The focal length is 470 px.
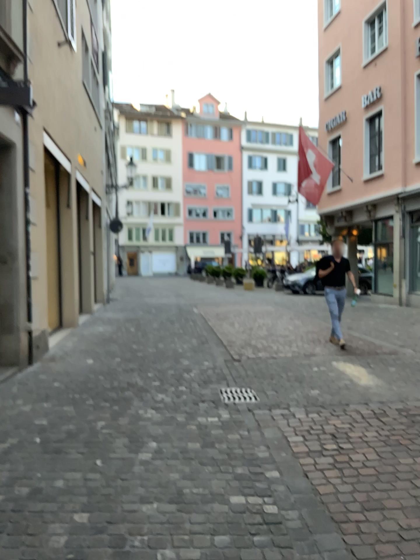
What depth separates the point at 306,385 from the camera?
15.5 feet

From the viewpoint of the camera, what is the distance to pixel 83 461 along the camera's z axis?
2973mm

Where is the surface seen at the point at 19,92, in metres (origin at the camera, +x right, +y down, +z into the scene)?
(-1.83, -1.76, 4.53)

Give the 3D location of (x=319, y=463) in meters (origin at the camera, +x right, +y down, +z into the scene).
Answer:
(0.71, 1.21, 3.00)

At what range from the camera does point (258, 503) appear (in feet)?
8.34

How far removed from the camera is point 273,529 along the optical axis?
2316 mm

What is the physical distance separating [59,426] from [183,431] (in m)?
0.95

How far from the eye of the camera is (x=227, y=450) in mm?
3186

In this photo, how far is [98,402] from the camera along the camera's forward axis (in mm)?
4156

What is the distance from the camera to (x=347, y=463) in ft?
9.78

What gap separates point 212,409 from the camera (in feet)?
13.3

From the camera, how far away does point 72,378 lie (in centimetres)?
493

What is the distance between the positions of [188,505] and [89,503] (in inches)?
20.5

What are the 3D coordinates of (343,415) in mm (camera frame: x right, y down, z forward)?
(1102, 1164, 3846)

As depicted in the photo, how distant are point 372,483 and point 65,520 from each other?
170cm
